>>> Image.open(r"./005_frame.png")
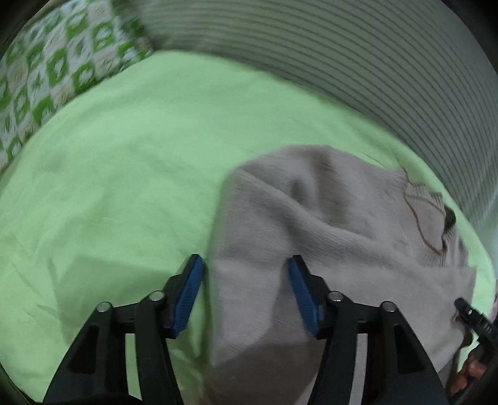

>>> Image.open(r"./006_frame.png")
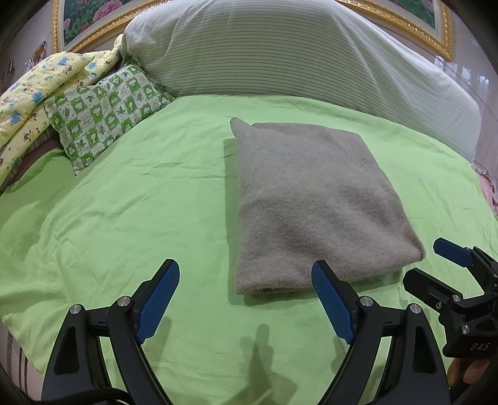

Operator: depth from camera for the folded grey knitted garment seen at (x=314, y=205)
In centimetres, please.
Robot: Approx. 17.9 cm.
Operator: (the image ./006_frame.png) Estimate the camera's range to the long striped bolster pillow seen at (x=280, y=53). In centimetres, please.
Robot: Approx. 35.1 cm.
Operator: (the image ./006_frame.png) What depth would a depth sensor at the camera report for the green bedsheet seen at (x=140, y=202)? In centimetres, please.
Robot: Approx. 25.7 cm.
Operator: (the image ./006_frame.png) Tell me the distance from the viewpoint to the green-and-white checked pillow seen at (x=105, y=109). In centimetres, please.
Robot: Approx. 34.0 cm.
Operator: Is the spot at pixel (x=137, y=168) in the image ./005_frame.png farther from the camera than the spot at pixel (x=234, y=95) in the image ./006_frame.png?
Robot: Nope.
